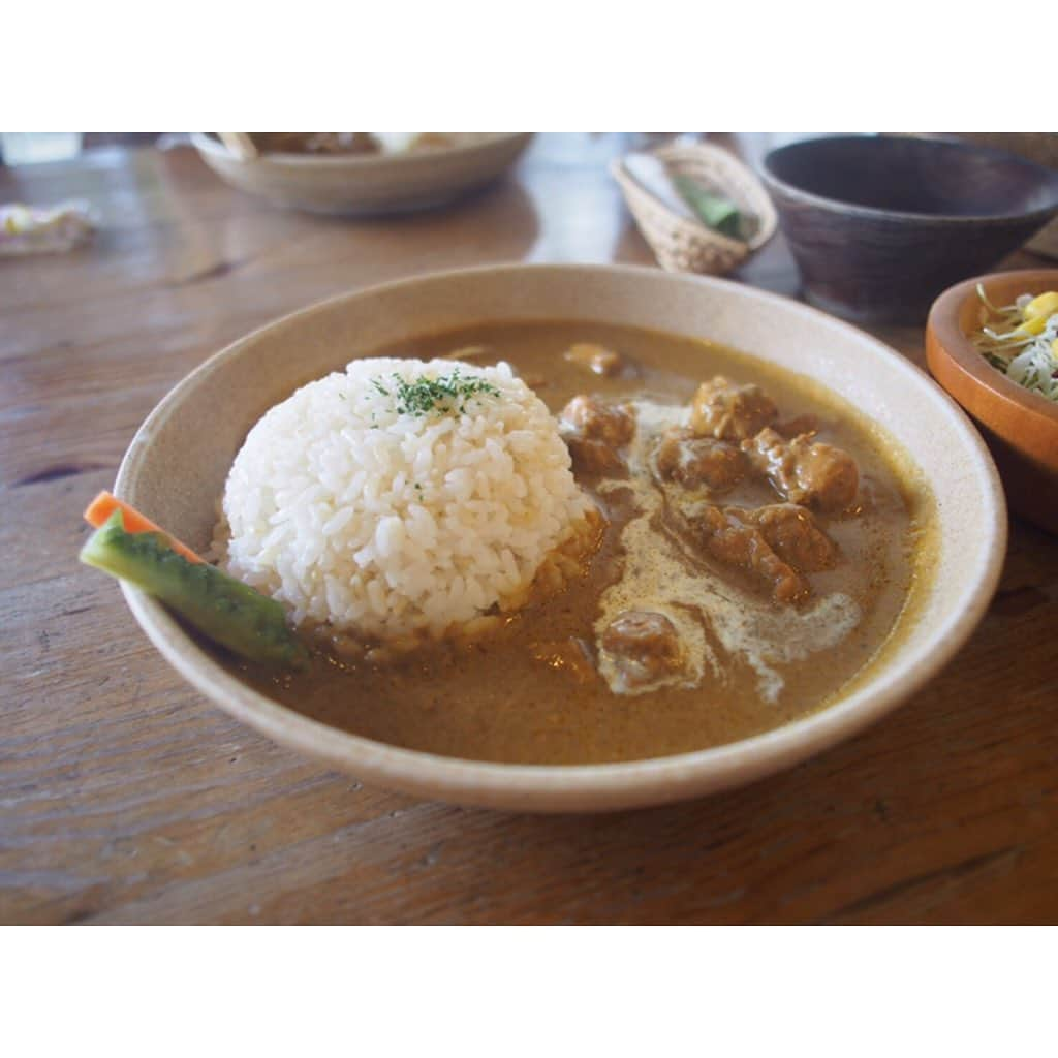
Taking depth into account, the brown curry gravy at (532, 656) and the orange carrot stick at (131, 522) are 10.0 cm apart.
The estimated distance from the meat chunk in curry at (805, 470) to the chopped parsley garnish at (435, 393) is 10.5 cm.
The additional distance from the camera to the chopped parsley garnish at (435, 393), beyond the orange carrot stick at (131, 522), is 5.1 cm.
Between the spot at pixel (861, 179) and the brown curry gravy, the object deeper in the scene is the spot at pixel (861, 179).
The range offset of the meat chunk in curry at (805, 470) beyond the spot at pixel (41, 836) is 7.1 cm.
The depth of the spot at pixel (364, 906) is 26.8 cm.
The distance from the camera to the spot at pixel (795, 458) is 35.4 cm.
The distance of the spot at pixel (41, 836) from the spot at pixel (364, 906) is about 7.4 cm.
